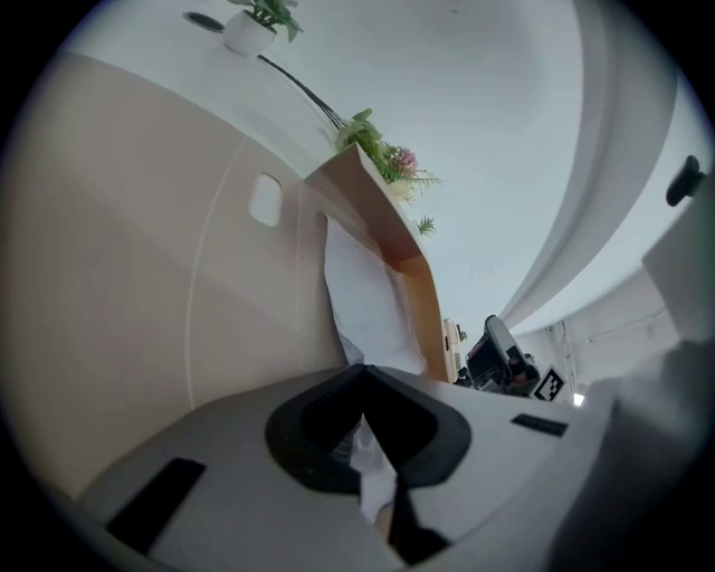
Estimate the true distance between point (329, 250) and point (485, 153). [inches]

Roughly 17.1 inches

distance camera point (329, 250)
[inches]

Roughly 5.2 inches

what depth is point (384, 316) at
[inches]

Roughly 6.8 inches

In this picture, how far from the camera is point (446, 321) (inches)?

Roughly 63.1 inches

What's the distance from my viewpoint to point (244, 355) (inches)?

Roughly 2.4 inches

From the viewpoint of this shot, is point (350, 211) under 3 inches away?

No

Distance of point (350, 211) relative to point (384, 316) (inches)?

Roughly 4.4 inches

Give me the depth of point (362, 132). [inches]

Roughly 7.5 inches

